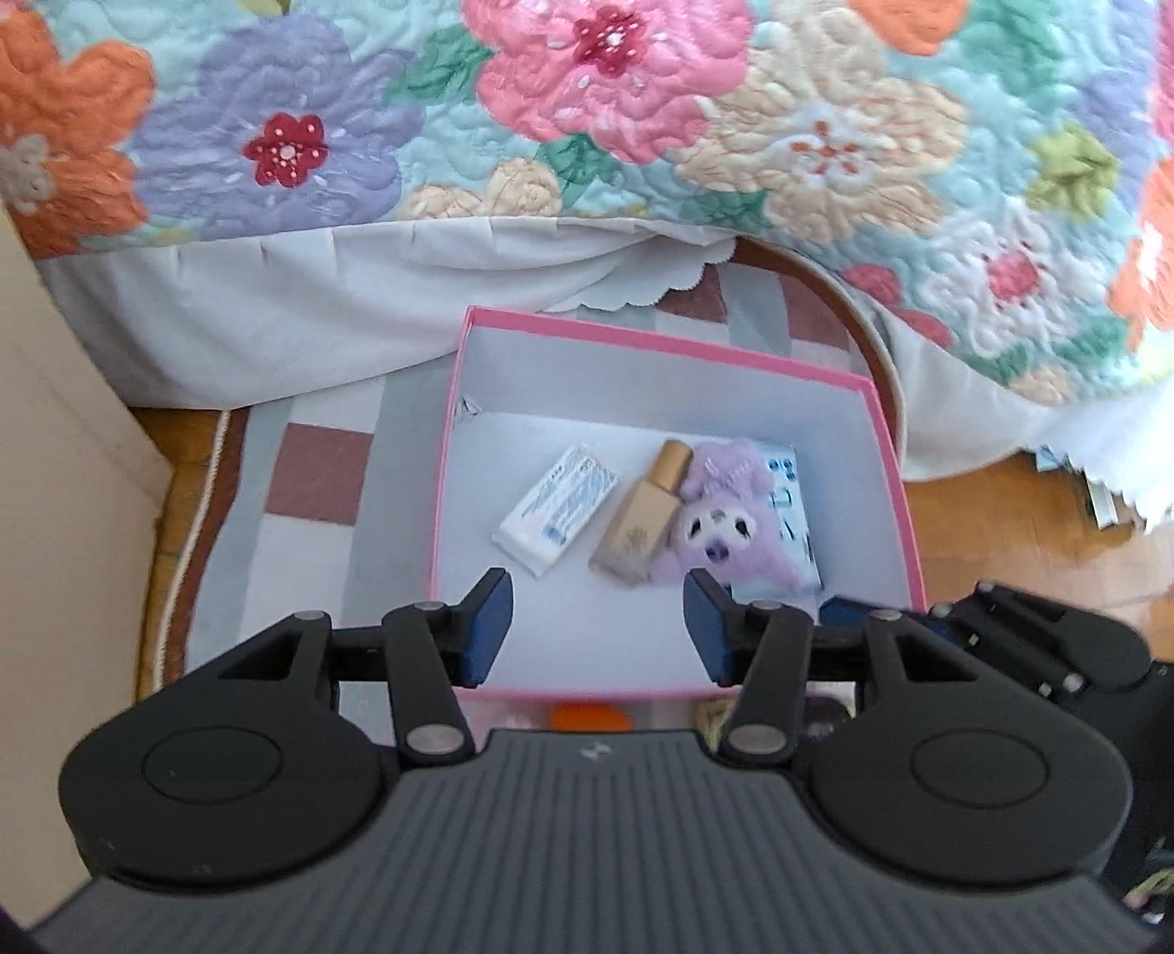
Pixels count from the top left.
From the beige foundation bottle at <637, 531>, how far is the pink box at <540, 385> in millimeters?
It's about 115 mm.
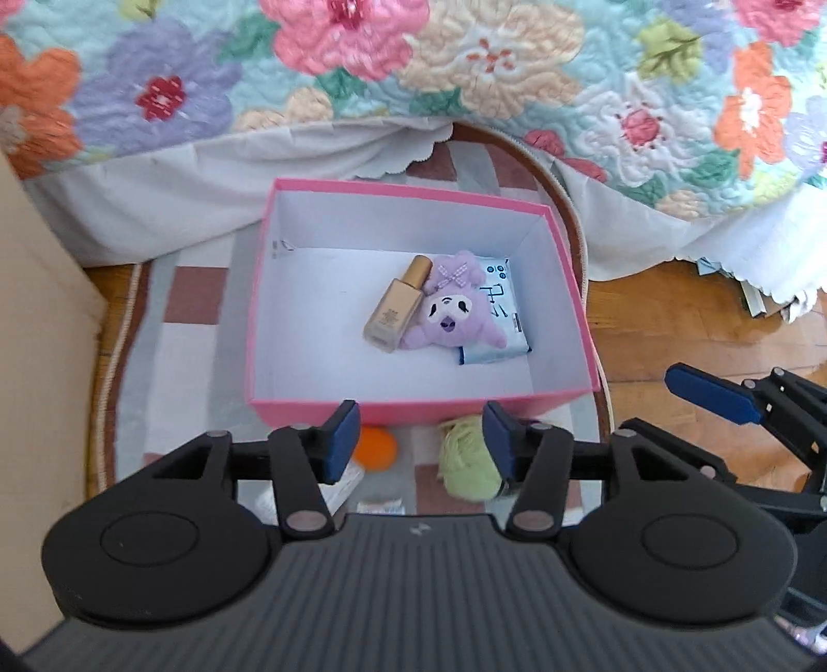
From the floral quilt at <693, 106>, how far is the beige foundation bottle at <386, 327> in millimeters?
It's about 365 mm.
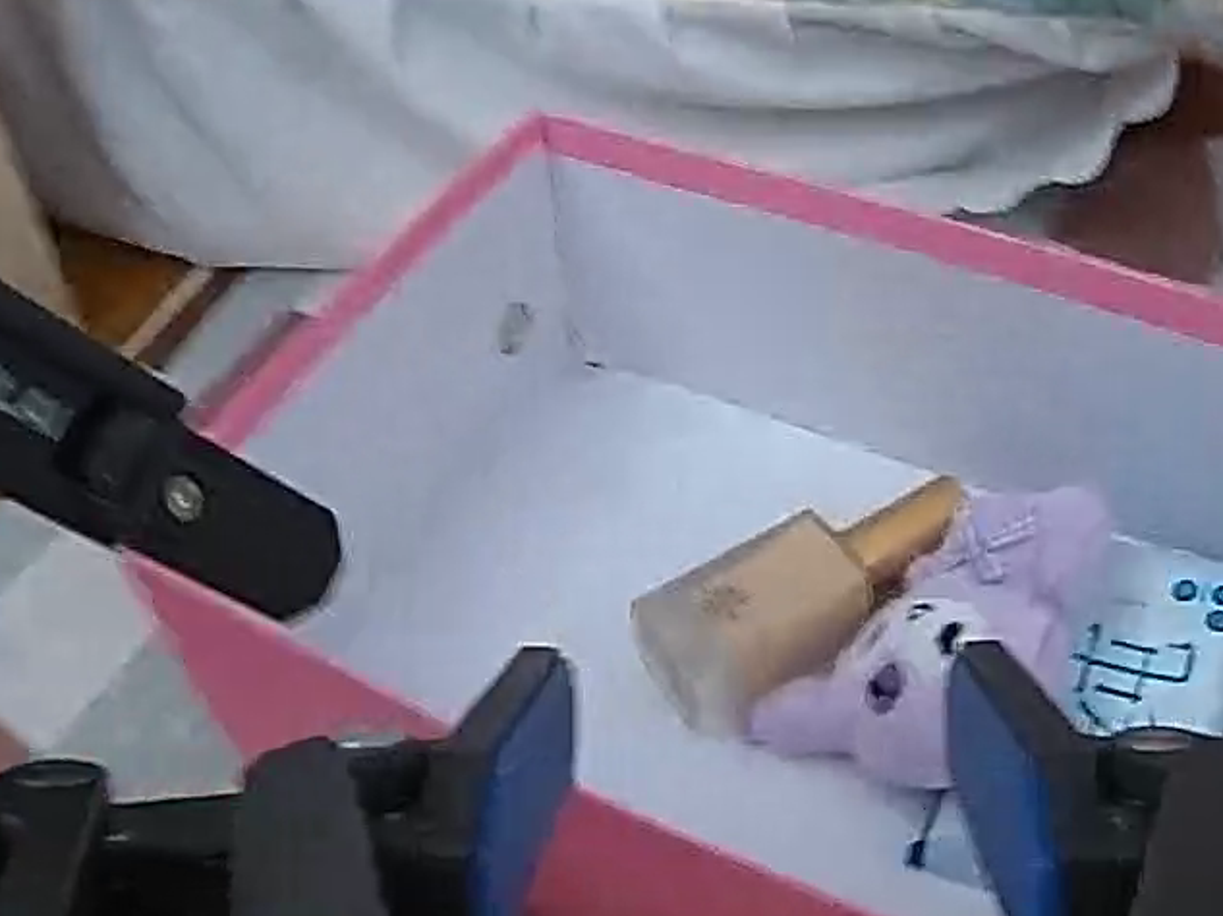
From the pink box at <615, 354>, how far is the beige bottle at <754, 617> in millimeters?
It's about 145 mm.
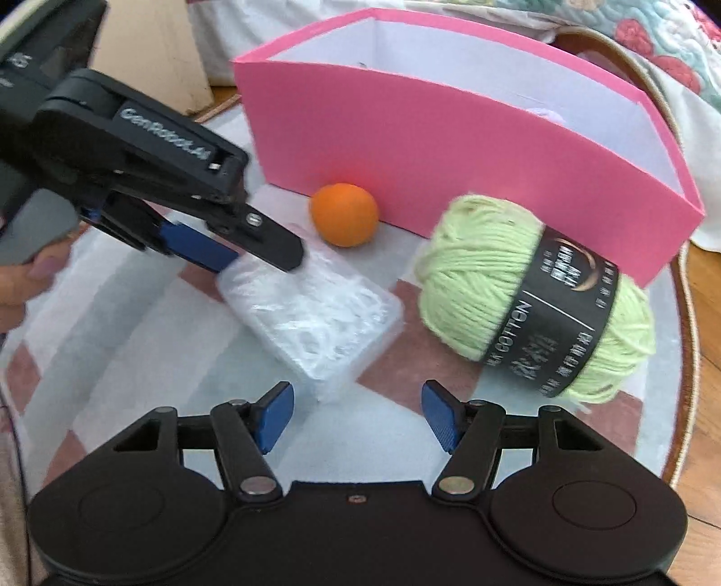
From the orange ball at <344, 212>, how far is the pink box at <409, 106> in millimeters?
It's about 82 mm.
